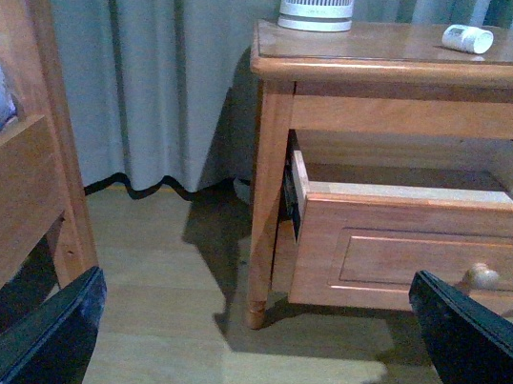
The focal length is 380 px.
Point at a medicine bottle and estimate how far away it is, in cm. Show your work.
Position in the image: (468, 38)
Edge pixels: (442, 35), (492, 43)
Apparent size = √((492 - 442)² + (43 - 35)²) = 51 px
Real size ≈ 6.1 cm
Distance from the camera = focal length × real size / apparent size = 380 × 6.1 / 51 = 45.5 cm
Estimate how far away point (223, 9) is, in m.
0.82
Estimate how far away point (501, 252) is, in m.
0.38
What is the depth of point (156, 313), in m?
0.72
